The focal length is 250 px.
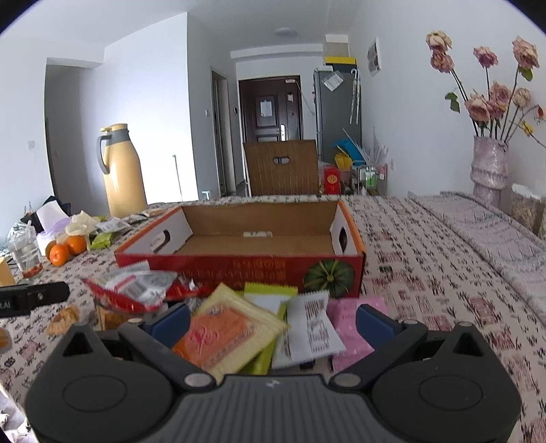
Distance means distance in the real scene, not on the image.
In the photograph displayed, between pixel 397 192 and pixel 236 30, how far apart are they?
3313 millimetres

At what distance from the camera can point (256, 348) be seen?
0.595ft

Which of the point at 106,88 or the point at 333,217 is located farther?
the point at 106,88

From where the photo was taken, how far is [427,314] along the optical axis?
10.25 inches

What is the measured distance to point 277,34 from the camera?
9.765ft

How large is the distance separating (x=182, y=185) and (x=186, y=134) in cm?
62.2

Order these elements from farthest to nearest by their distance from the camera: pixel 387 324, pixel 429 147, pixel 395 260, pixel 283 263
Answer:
pixel 429 147 → pixel 395 260 → pixel 283 263 → pixel 387 324

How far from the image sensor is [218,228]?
0.520m

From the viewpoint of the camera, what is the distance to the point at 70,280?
374 mm

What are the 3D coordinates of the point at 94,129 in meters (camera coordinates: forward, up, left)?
(2.622, 1.639, 2.514)

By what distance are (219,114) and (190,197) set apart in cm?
172.6

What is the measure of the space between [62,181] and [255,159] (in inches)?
149.93

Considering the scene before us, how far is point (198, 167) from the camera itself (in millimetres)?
2890

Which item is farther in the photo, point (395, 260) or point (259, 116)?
point (259, 116)

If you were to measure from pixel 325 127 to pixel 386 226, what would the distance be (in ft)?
9.067

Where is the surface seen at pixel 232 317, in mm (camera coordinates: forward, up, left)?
(211, -61, 35)

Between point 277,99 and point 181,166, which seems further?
point 277,99

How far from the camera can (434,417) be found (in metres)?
0.037

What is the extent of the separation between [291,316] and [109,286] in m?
0.175

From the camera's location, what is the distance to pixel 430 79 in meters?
0.939

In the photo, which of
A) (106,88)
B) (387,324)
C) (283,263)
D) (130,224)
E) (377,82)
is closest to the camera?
(387,324)

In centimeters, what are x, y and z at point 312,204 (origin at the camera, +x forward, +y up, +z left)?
(47.3, 8.0, -7.3)

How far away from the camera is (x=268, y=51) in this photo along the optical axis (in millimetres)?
3572
